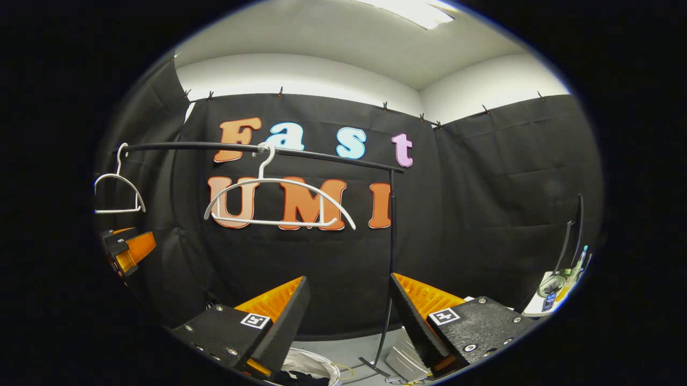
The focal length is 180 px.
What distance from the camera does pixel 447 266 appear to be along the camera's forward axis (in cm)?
115.2

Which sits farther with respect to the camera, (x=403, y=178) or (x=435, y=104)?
(x=435, y=104)

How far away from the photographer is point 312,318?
2.843ft

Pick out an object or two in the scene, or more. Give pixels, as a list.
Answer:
- hamper [308, 362]
- ribbed pale box [399, 356]

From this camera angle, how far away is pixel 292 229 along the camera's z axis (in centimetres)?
94.4

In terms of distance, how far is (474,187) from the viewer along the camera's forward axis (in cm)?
106.2

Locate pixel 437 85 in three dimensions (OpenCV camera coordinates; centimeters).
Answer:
(141.8, -192.6, 178.6)

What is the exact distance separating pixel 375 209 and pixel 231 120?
1209mm

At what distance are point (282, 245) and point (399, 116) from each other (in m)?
1.429

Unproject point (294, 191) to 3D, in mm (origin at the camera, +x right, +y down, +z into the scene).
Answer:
(-292, -39, 979)

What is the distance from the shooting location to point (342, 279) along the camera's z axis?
0.976 m

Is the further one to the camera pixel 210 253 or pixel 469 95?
pixel 469 95

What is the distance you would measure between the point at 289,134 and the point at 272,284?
1.087 meters

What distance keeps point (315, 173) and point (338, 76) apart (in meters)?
1.667

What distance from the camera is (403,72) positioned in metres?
1.792

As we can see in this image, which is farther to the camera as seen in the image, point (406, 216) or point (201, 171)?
point (406, 216)

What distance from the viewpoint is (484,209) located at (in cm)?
96.8

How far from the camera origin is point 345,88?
5.489ft
